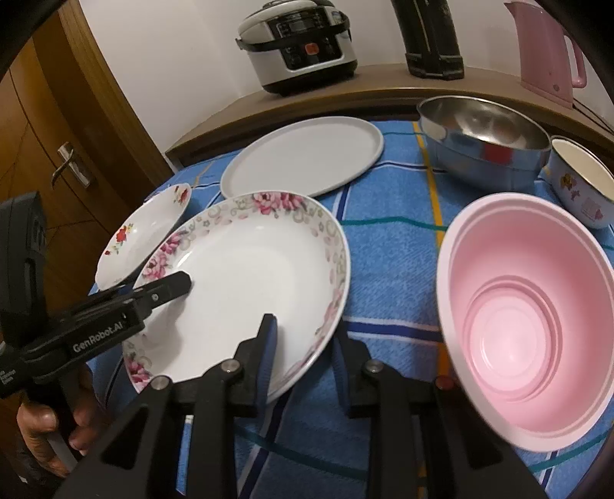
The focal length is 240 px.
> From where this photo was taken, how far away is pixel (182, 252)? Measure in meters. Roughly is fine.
~0.19 m
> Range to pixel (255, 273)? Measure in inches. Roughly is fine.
~7 in
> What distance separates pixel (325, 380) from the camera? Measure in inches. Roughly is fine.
~4 in
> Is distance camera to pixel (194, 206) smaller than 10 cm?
no
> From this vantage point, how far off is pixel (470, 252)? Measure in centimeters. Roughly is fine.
~8 cm
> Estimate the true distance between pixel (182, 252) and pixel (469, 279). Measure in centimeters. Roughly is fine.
~21 cm
